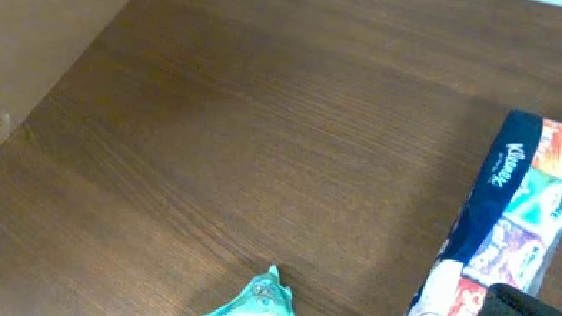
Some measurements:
depth at point x=17, y=232:
51.1 cm.
deeper object, point x=449, y=216 vs point x=454, y=260:
Point x=449, y=216.
point x=515, y=110 observed depth:
41.7 cm.
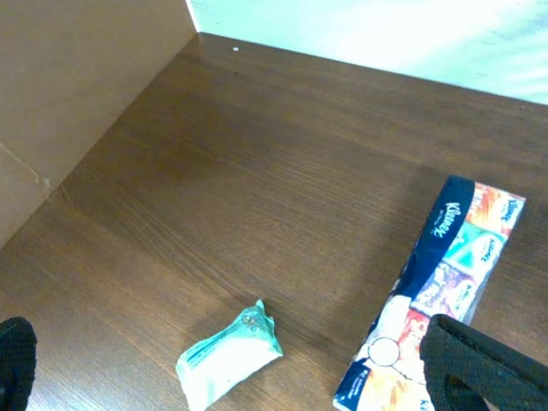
depth at point x=71, y=329:
45.4 cm.
deeper object, point x=222, y=192 vs point x=134, y=121:
Point x=134, y=121.
point x=494, y=394 observed depth:
7.1 cm.
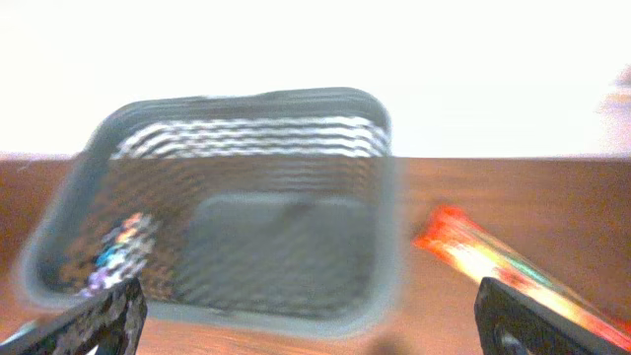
depth at point x=103, y=276:
44.6 cm.
deeper object, point x=464, y=81 vs point x=188, y=212:
Point x=188, y=212.
point x=524, y=227 observed depth:
56.4 cm.
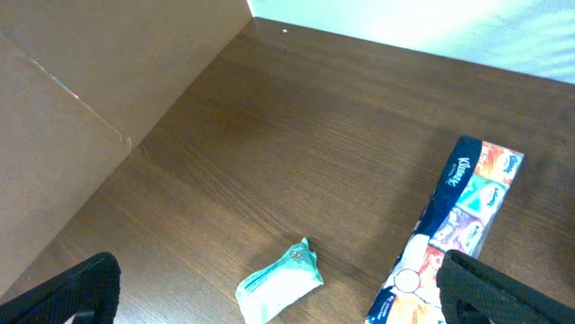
depth at point x=131, y=81:
55.2 cm.
deeper object, point x=327, y=33 vs point x=109, y=314:
Point x=327, y=33.
point x=233, y=302 observed depth:
41.5 cm.
